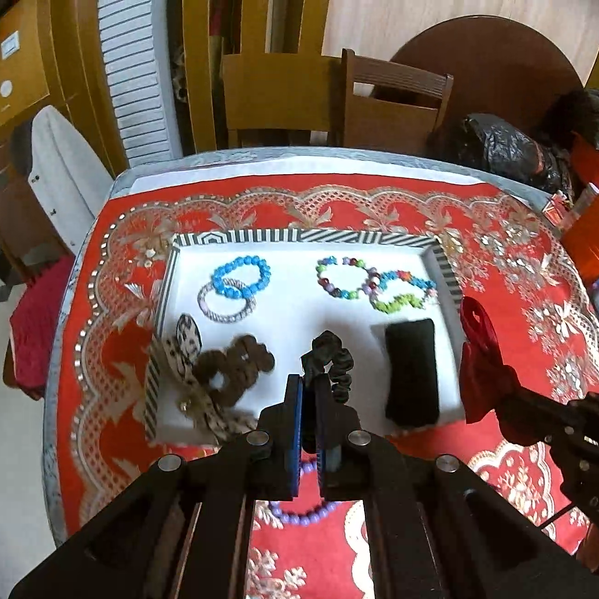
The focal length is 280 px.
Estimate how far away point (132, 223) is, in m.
0.348
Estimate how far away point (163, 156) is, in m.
0.841
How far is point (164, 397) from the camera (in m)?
0.231
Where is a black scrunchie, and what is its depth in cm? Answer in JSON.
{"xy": [328, 348], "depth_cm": 13.0}
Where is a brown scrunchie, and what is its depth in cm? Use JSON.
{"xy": [246, 358], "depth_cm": 26.1}
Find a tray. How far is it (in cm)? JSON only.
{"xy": [295, 308], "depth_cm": 30.4}
